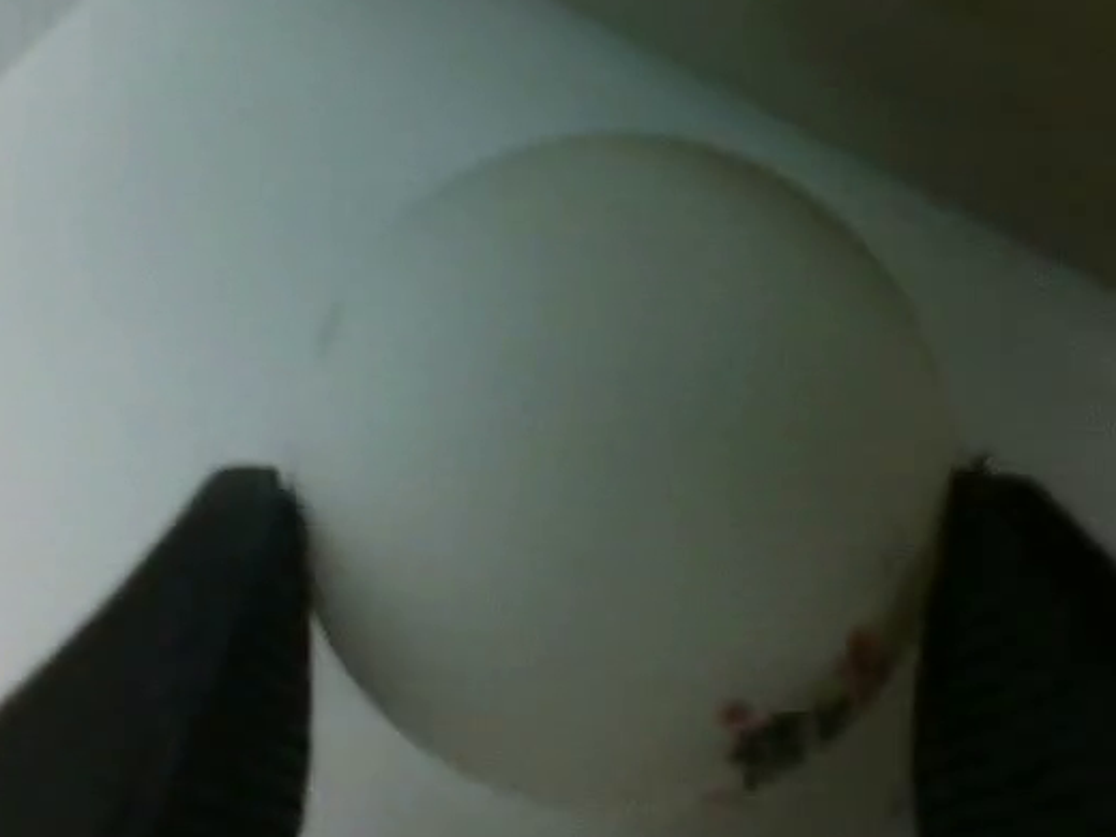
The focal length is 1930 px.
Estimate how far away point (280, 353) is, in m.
0.17
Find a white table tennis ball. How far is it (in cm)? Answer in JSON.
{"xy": [623, 464], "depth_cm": 10.7}
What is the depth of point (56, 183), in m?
0.18
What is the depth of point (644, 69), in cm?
17.3
